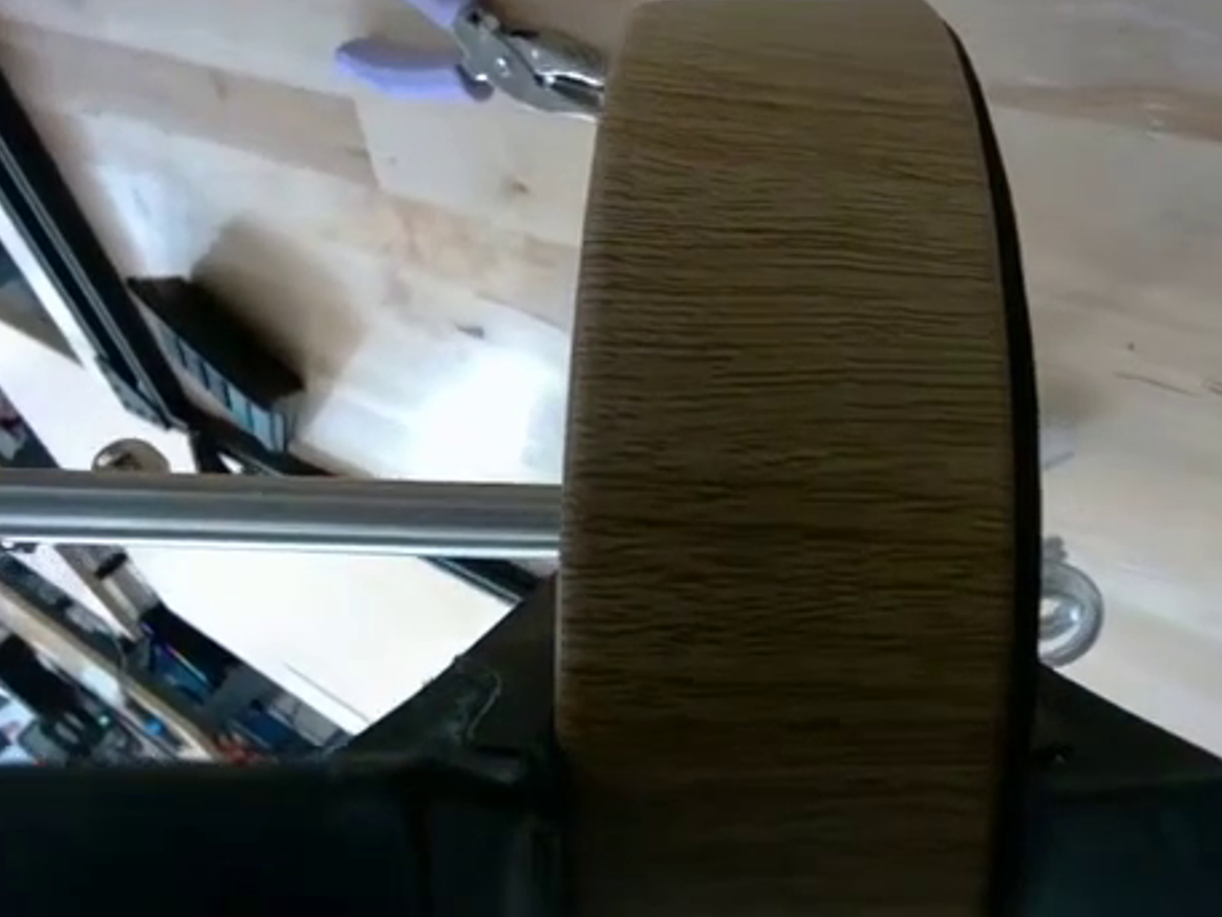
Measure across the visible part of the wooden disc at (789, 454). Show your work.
Real size ≈ 3.9 cm
Edges: (568, 454), (1036, 454)
Size in the image = 1036 - 568 = 468 px
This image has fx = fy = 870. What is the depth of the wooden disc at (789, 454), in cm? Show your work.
Distance from the camera = focal length × real size / size in the image = 870 × 3.9 / 468 = 7.2 cm
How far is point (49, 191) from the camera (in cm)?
59.0
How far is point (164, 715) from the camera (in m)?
2.621
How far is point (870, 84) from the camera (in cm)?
8.4
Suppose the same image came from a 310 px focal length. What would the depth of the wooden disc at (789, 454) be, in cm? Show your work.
Distance from the camera = focal length × real size / size in the image = 310 × 3.9 / 468 = 2.6 cm
